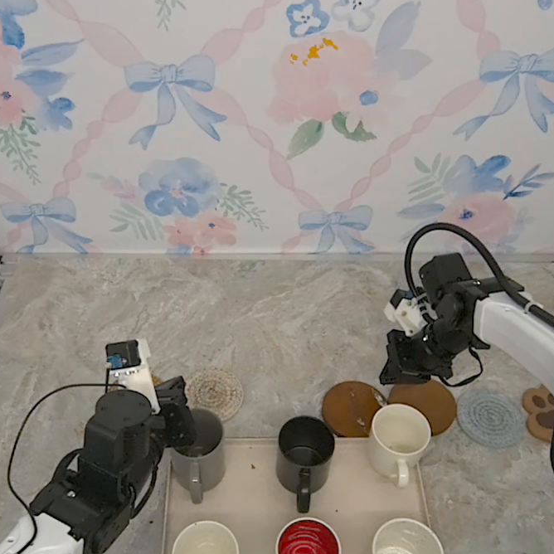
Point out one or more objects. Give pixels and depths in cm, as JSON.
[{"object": "beige serving tray", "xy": [357, 499], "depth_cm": 91.8}, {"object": "red inside white mug", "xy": [308, 549], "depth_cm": 85.4}]
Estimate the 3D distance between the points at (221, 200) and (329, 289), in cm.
26.7
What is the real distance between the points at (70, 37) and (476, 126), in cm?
67.2
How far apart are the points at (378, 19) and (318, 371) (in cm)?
55.8
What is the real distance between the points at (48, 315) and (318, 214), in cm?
54.0
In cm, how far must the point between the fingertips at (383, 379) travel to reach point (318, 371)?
12.3
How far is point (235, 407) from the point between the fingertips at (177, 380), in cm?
20.5
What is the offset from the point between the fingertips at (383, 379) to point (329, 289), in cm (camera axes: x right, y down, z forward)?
-6.1, -15.3, 19.8
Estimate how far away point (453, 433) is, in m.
0.99
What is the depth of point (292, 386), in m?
1.05
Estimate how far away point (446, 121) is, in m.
1.04
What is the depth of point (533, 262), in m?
1.23
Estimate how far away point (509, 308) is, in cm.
70.3
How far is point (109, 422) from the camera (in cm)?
61.2
